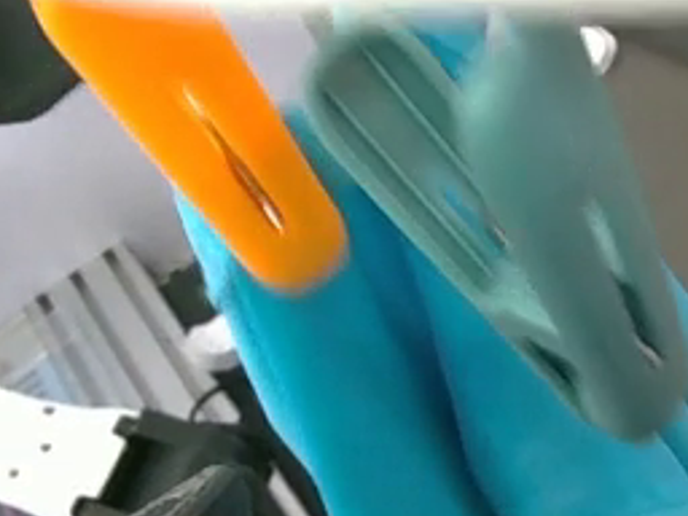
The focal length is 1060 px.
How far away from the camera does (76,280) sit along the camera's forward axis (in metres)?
0.843

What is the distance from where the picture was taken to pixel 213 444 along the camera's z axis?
537 mm

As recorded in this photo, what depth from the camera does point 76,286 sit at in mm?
841

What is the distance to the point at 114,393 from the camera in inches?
30.03

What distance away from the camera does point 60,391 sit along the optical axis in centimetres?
78.3
